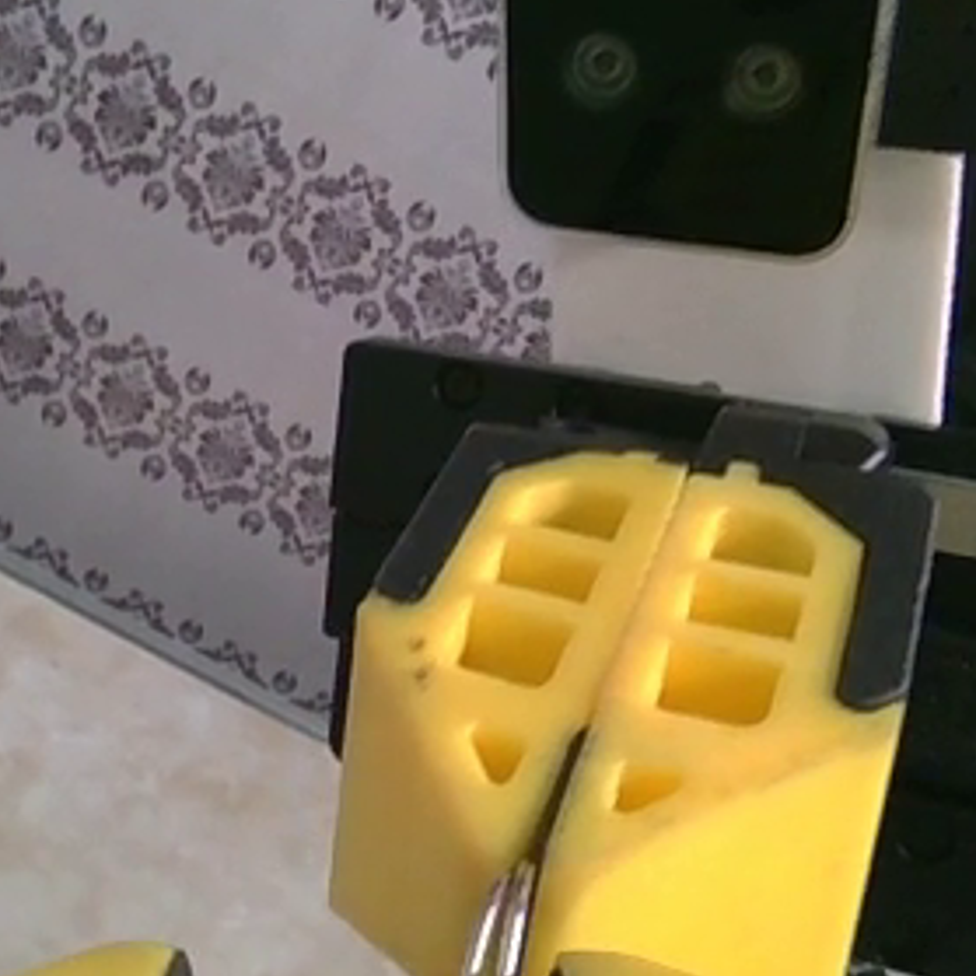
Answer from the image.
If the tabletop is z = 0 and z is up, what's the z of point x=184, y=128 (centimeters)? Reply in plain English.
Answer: Point x=184, y=128 is 21.2 cm above the tabletop.
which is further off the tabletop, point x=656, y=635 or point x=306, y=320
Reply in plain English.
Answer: Of point x=656, y=635 and point x=306, y=320, point x=656, y=635 is higher.
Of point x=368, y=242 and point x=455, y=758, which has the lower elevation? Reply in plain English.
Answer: The one that's lower is point x=368, y=242.
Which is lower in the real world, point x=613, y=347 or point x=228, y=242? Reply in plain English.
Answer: Of point x=613, y=347 and point x=228, y=242, point x=228, y=242 is lower.
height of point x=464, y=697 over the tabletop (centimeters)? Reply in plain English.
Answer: Relative to the tabletop, the height of point x=464, y=697 is 32.2 cm.
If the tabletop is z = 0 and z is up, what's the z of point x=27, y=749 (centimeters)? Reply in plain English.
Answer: Measured up from the tabletop, point x=27, y=749 is at 0.0 cm.
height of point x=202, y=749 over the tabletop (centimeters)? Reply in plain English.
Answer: Point x=202, y=749 is 0.0 cm above the tabletop.
